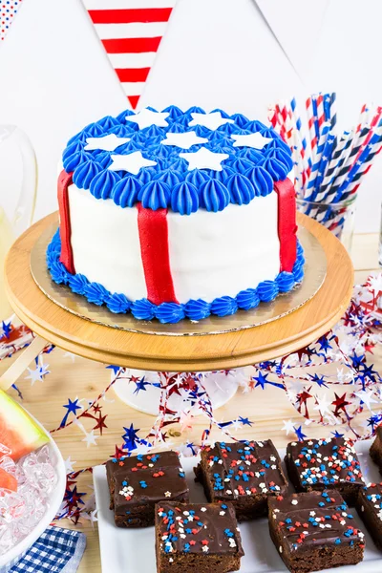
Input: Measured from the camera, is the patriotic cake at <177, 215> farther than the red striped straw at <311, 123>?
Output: No.
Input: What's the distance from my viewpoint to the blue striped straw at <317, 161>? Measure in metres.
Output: About 1.151 m.
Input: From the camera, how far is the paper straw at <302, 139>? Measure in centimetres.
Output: About 117.6 cm.
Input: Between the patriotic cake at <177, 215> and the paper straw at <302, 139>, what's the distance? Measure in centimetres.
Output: About 30.1 cm.
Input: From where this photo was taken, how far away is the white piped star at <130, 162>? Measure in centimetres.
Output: About 96.5 cm.
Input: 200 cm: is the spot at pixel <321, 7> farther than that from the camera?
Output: No.
